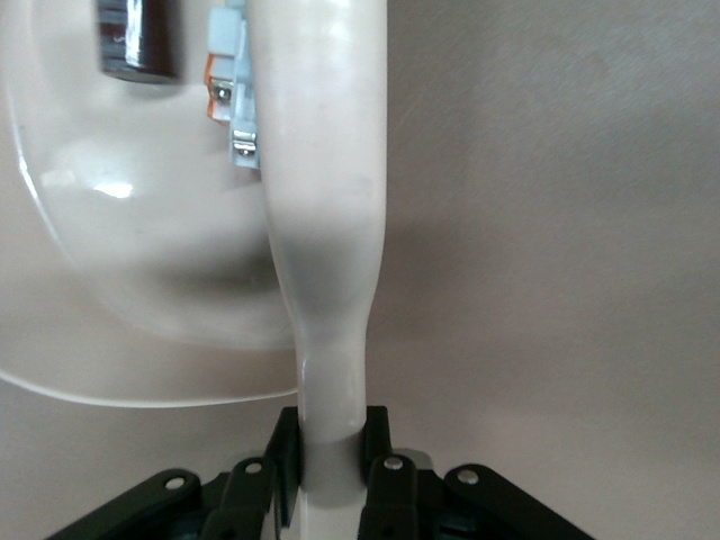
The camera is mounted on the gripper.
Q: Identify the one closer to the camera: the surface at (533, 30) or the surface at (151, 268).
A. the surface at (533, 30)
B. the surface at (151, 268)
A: A
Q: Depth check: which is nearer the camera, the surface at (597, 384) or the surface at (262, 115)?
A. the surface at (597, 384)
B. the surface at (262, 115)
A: B
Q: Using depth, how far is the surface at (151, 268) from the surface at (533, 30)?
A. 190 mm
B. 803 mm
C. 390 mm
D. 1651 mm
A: A
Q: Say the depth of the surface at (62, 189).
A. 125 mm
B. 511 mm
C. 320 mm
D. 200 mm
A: D
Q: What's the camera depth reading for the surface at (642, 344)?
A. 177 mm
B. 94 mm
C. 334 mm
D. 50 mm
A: A
